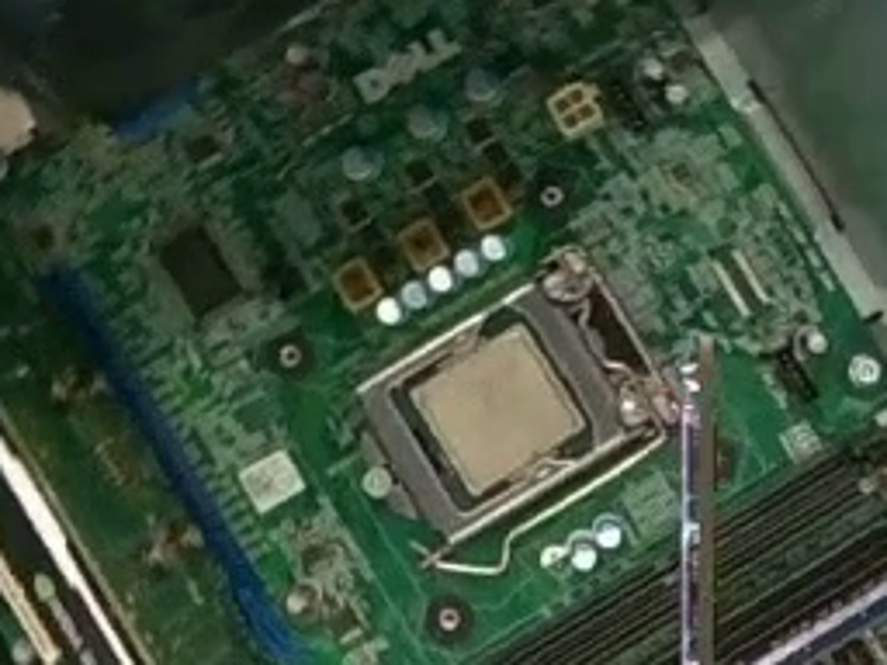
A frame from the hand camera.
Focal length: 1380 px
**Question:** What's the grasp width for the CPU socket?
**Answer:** 4.6 centimeters

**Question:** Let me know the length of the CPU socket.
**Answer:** 6.7 centimeters

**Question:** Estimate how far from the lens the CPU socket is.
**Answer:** 33.0 centimeters

